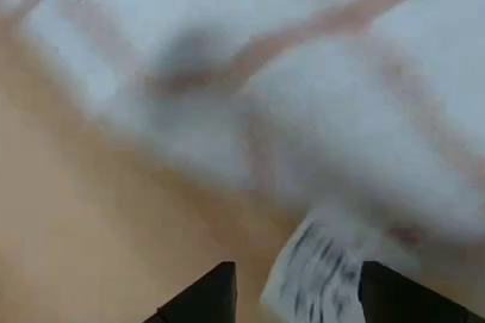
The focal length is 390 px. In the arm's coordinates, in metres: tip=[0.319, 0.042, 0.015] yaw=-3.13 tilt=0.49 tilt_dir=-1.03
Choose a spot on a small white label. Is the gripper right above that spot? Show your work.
Small white label: pixel (317, 285)
Going straight down, the gripper lands at: (313, 274)
Gap right in the image ≈ 0.001 m
Gap up in the image ≈ -0.003 m
Image right, in the arm's axes = (cos(yaw), sin(yaw)) = (cos(-3.13), sin(-3.13)) = (-1.000, -0.012)
Image up, in the arm's axes = (-sin(yaw), cos(yaw)) = (0.012, -1.000)
Move = gap right · image right + gap up · image up = 0.001 · (-1.000, -0.012) + (-0.003) · (0.012, -1.000) = (-0.001, 0.003) m
Target = tip + move = (0.319, 0.042) + (-0.001, 0.003) = (0.318, 0.045) m
Length of the move = √((-0.001)² + 0.003²) = 0.003 m
Lined up (within 0.02 m)? 0.003 < 0.02, so yes
